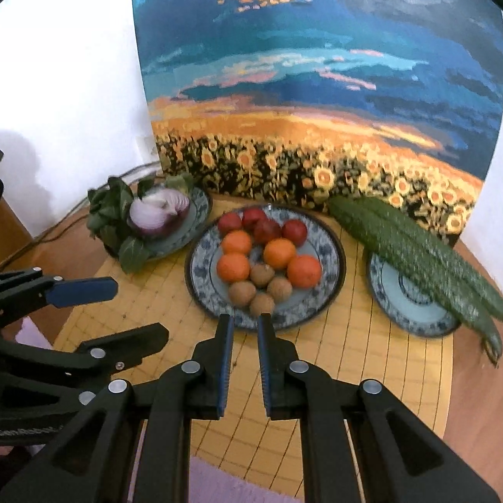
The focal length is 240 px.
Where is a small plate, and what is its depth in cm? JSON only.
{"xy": [412, 310], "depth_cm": 20.8}
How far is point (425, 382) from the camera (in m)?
0.162
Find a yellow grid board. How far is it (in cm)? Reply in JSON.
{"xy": [352, 339], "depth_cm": 20.6}
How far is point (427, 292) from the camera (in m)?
0.190
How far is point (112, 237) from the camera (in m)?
0.262
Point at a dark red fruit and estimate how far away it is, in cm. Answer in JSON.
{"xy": [294, 229], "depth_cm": 25.9}
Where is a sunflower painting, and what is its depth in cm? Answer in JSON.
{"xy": [292, 102], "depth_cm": 23.0}
